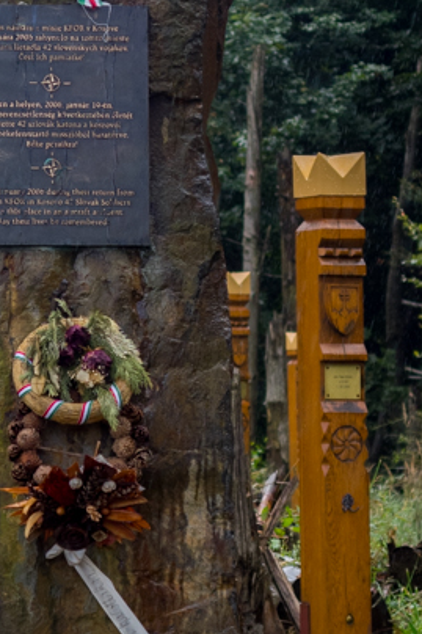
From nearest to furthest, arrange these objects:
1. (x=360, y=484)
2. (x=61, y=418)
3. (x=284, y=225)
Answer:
1. (x=61, y=418)
2. (x=360, y=484)
3. (x=284, y=225)

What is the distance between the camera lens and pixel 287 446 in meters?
12.5

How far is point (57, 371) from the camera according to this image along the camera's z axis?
15.2ft

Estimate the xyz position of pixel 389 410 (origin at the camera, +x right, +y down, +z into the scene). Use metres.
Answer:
(2.76, 1.44, 19.75)

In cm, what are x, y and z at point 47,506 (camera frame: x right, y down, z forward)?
(-58, 67, 456)

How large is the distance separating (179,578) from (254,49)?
12205mm

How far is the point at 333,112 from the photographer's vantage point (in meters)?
17.9

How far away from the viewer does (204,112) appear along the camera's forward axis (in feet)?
16.6

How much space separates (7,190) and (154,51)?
2.62ft

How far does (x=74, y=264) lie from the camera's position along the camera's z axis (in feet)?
15.9

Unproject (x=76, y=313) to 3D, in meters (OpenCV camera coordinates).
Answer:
(-0.51, -0.02, 4.81)

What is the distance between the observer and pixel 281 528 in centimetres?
867

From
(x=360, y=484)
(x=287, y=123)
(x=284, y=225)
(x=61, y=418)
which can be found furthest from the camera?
(x=287, y=123)

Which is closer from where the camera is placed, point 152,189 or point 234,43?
point 152,189

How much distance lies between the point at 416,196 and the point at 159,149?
547 inches

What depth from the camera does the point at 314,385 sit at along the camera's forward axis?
577 cm

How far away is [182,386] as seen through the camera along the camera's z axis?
15.9 ft

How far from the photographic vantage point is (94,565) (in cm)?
472

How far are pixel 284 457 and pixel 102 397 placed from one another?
306 inches

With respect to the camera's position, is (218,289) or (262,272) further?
(262,272)

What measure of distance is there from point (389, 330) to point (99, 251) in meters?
16.4

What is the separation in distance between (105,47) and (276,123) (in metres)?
13.9

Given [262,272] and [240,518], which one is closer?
[240,518]
